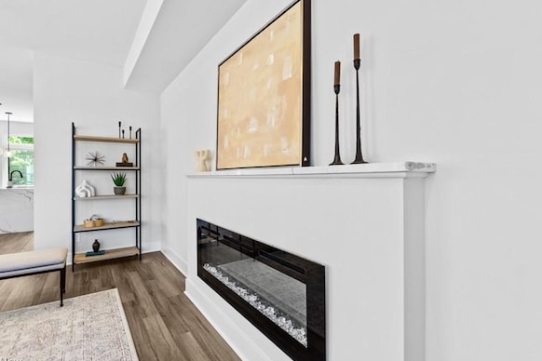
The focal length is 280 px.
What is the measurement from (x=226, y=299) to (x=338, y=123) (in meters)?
1.54

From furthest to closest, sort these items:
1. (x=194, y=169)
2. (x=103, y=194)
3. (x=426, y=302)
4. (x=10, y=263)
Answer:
(x=103, y=194), (x=194, y=169), (x=10, y=263), (x=426, y=302)

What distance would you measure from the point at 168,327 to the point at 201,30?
2535 mm

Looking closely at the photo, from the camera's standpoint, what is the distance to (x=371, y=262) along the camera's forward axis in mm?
1078

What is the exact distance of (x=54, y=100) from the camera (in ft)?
11.6

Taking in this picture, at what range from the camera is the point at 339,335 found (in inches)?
47.8

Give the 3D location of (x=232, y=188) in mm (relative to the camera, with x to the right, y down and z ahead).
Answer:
(-283, 56, 2010)

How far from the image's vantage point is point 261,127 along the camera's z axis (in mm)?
1822

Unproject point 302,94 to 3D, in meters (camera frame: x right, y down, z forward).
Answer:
(0.17, -0.47, 1.48)

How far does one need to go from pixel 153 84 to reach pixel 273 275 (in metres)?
3.30

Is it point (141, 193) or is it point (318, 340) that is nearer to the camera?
point (318, 340)

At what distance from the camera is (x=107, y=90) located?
3.86 m

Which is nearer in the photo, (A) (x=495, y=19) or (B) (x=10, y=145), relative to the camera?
(A) (x=495, y=19)

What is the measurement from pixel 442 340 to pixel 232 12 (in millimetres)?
2480

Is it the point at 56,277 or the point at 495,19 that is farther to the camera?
the point at 56,277

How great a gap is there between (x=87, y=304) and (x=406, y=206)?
9.25ft

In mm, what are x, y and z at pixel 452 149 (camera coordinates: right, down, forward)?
(613, -107, 937)

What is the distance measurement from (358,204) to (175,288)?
2423 millimetres

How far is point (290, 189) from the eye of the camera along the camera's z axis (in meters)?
1.47

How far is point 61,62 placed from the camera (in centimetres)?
355

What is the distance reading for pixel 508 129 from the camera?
813mm

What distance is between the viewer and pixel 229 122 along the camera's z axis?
7.33ft

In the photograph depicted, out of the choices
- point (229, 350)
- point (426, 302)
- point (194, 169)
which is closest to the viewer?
point (426, 302)
